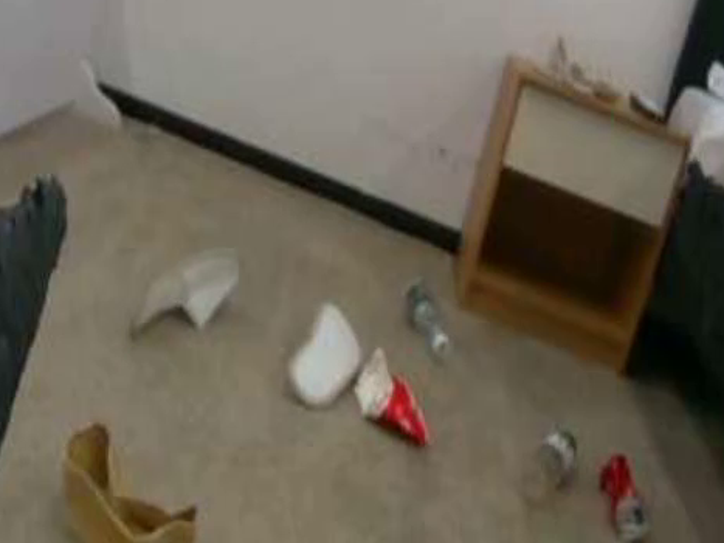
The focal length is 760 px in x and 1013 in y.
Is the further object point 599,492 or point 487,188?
point 487,188

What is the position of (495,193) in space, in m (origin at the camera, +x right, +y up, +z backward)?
(0.306, 0.137, -1.752)

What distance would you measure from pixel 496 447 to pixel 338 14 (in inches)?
40.40

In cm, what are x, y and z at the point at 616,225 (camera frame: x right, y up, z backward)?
(58.8, 8.1, -177.7)

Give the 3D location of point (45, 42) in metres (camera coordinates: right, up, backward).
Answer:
(-0.765, 0.415, -1.748)

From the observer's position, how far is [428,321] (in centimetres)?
157.8

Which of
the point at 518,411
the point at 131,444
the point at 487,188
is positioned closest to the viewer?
the point at 131,444

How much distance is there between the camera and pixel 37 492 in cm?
89.6

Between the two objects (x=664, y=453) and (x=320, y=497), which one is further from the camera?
(x=664, y=453)

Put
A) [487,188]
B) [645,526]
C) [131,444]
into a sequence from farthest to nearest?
[487,188] > [645,526] > [131,444]

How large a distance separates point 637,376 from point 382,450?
843 mm

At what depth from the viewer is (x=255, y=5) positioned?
2003 mm

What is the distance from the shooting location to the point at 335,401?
1288 mm

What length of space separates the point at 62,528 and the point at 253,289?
27.06 inches

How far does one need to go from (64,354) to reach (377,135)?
3.655 ft

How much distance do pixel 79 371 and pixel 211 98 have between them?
107.3 cm

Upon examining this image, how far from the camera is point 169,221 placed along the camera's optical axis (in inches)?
64.47

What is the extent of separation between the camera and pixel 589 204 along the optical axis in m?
1.769

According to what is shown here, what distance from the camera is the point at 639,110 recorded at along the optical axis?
1.758 metres

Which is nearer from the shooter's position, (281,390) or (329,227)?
(281,390)

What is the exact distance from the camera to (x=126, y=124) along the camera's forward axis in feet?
6.641

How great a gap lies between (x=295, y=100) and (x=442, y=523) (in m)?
1.160

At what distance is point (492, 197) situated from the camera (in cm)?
174.9
